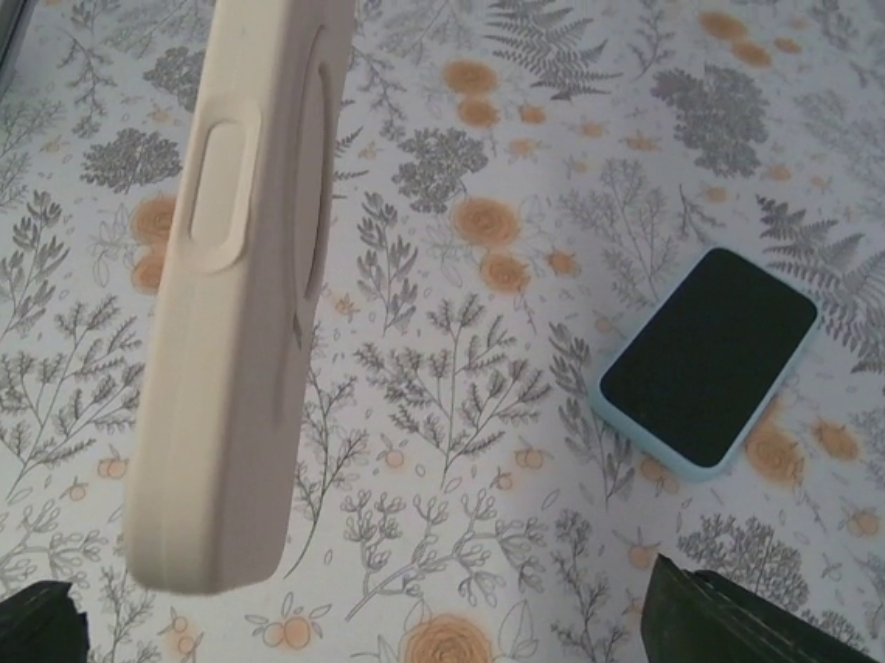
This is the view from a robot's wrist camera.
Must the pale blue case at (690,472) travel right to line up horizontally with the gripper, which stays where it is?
No
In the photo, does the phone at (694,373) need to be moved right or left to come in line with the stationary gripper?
Left
